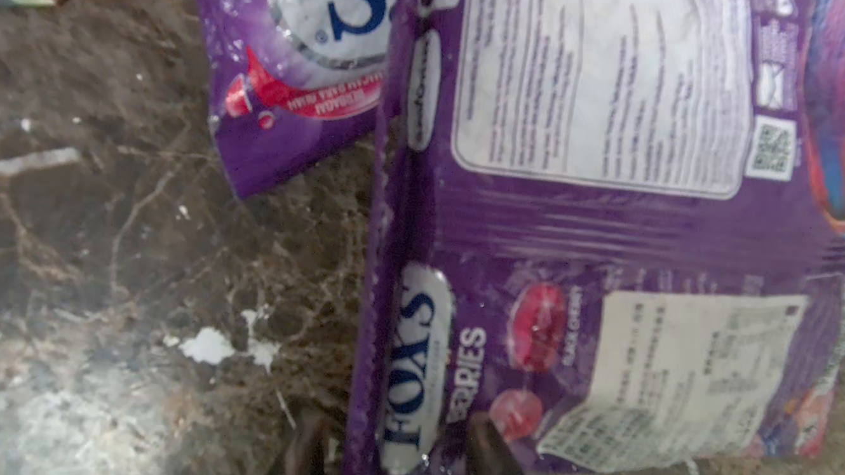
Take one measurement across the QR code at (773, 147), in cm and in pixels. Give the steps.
Actual size ≈ 1.3 cm
Edge pixels: (768, 179), (779, 118)
Size in pixels = √((779 − 768)² + (179 − 118)²) = 62 px
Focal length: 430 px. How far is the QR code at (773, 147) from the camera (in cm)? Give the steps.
Depth = focal length × actual size / size in pixels = 430 × 1.3 / 62 = 9.0 cm
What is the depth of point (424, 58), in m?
0.079
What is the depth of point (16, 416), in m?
0.089
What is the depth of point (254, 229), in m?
0.102
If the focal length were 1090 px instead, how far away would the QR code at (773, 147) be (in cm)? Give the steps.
Depth = focal length × actual size / size in pixels = 1090 × 1.3 / 62 = 22.9 cm
